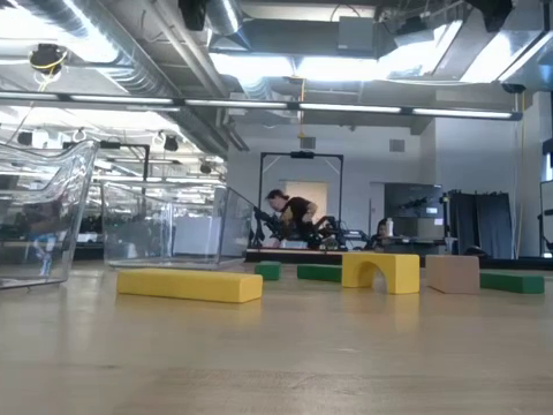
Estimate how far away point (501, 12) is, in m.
0.43
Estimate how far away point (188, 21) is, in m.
0.43
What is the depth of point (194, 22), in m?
0.43
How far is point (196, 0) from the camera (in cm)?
43.7
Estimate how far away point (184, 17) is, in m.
0.43
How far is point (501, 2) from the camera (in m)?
0.44
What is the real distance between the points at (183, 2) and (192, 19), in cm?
1.9
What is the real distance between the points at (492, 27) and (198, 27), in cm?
34.9
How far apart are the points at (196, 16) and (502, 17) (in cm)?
35.3
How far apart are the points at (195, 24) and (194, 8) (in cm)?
2.3
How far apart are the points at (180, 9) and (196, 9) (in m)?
0.02
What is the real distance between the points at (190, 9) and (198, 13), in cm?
0.9
